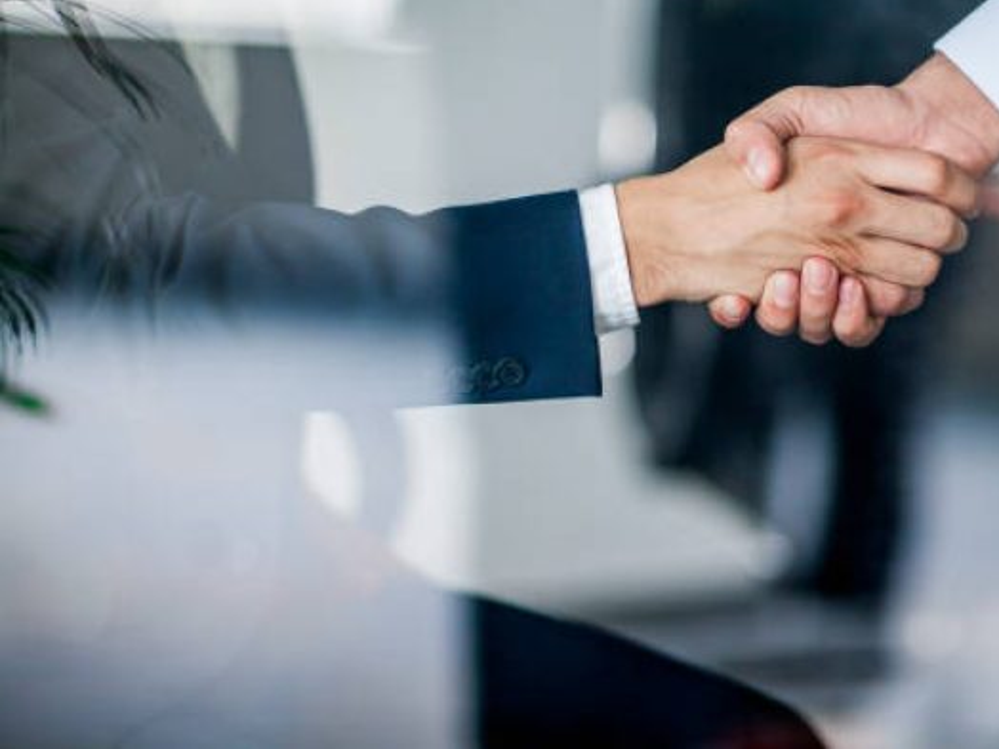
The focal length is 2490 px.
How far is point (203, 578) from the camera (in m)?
1.325
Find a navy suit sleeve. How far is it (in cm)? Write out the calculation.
Location: (525, 302)
Edge pixels: (521, 199), (529, 397)
Apparent size = √((529 - 521)² + (397 - 199)²) = 198 px
Actual size ≈ 10.5 cm
Distance from the camera = focal length × actual size / apparent size = 2490 × 10.5 / 198 = 132.0 cm
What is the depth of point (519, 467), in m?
1.448
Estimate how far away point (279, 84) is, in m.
1.258
